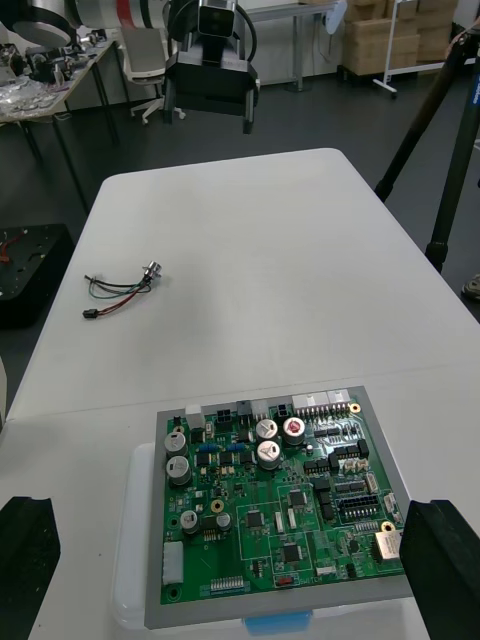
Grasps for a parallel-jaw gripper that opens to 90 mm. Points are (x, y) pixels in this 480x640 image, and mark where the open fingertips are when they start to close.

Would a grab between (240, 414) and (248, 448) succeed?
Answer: No

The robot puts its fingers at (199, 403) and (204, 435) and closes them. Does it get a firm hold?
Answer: Yes

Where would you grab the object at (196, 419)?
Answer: [[193, 441], [198, 400]]

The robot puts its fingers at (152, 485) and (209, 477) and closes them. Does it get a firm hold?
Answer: Yes

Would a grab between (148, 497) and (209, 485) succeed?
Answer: No

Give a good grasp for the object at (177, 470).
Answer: [[142, 482], [219, 467]]

